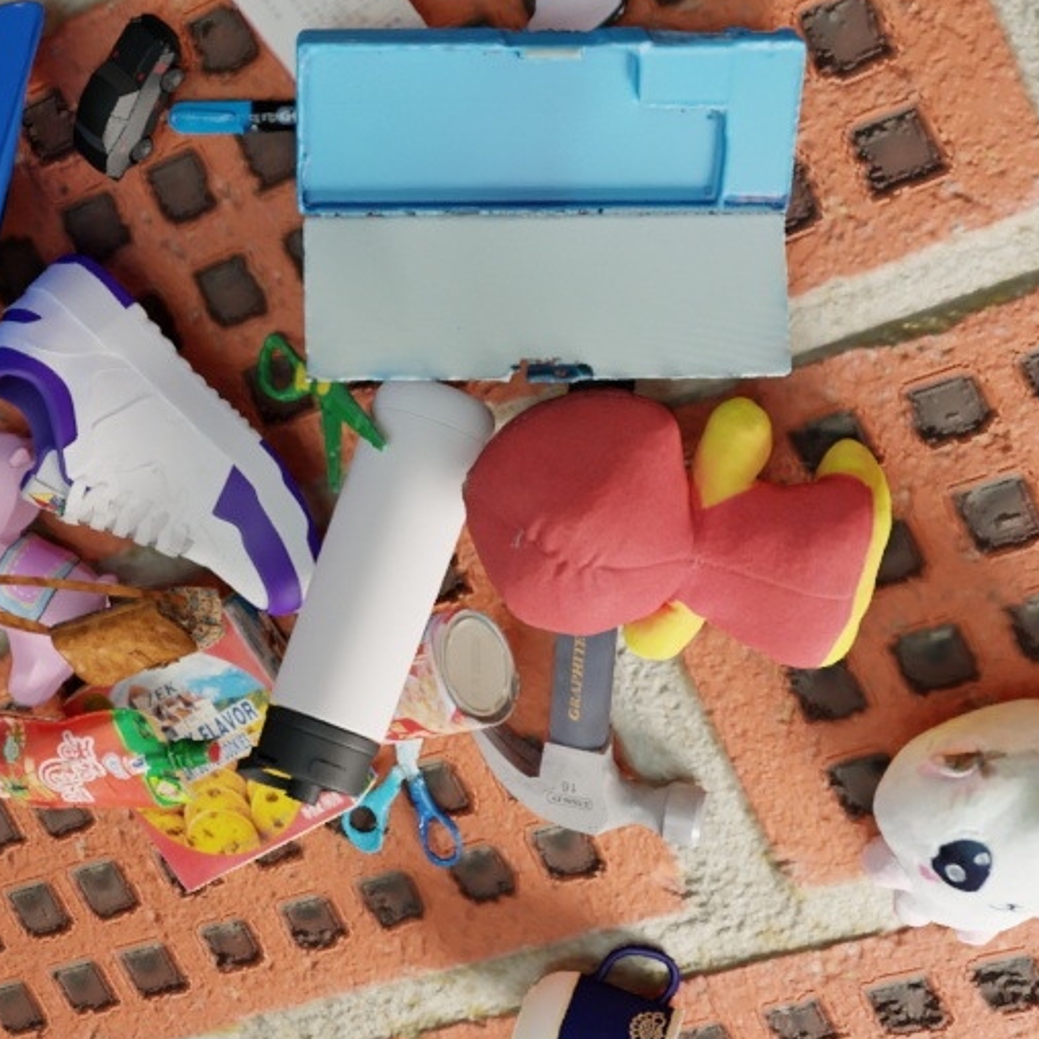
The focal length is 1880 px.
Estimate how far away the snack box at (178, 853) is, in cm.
114.4
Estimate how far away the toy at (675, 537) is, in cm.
94.9
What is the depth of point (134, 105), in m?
0.999
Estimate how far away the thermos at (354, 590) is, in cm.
101.3
